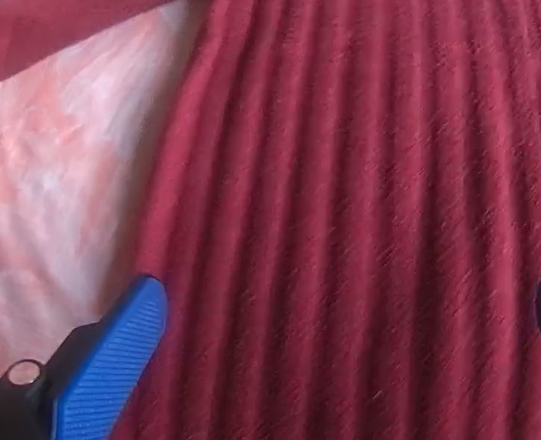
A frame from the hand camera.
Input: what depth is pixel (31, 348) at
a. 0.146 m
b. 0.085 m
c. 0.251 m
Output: c.
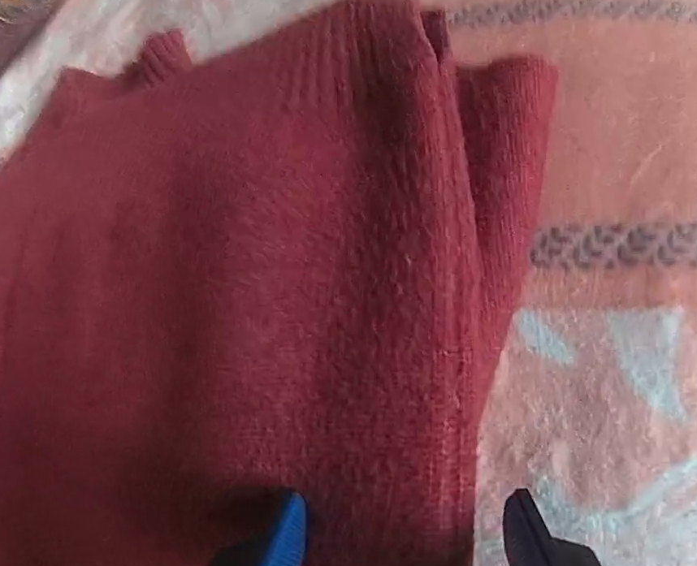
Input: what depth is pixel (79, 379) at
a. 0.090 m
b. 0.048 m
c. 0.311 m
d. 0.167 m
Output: d.
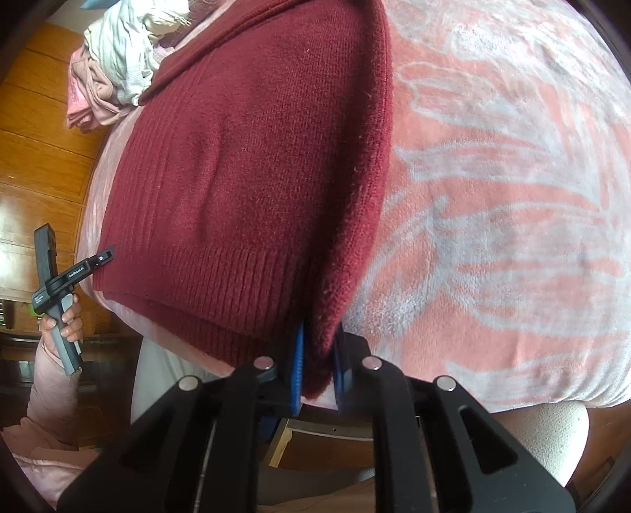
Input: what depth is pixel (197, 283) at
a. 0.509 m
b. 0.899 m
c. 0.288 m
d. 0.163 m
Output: d.
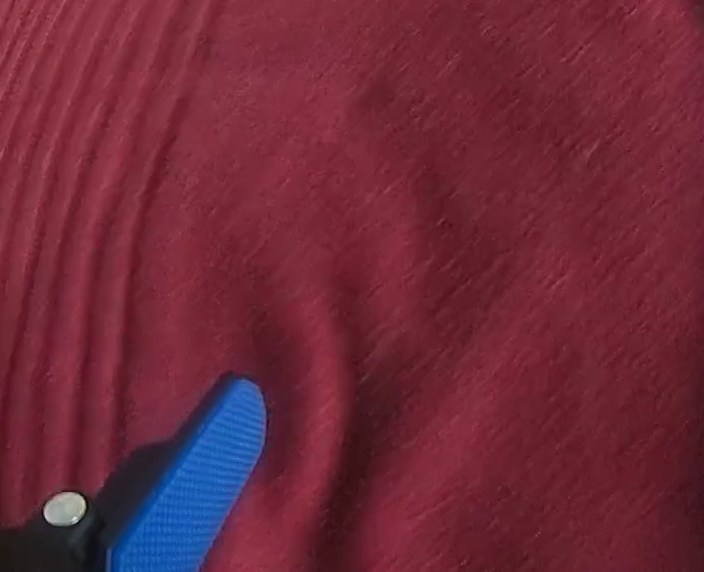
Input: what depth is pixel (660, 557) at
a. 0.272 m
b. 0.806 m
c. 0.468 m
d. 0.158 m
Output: d.
